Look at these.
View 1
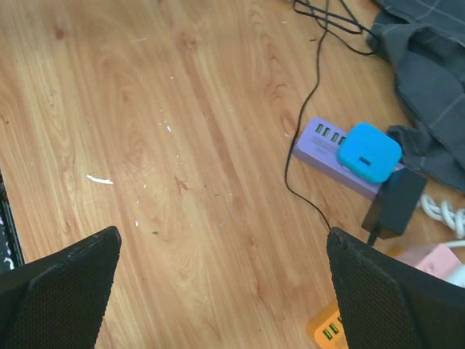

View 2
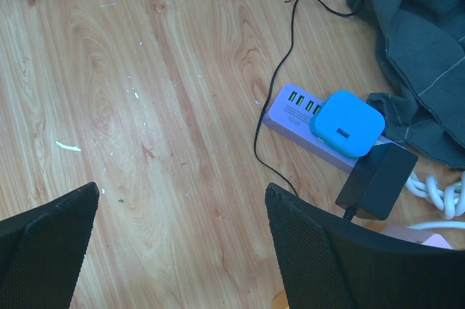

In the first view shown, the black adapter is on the right.
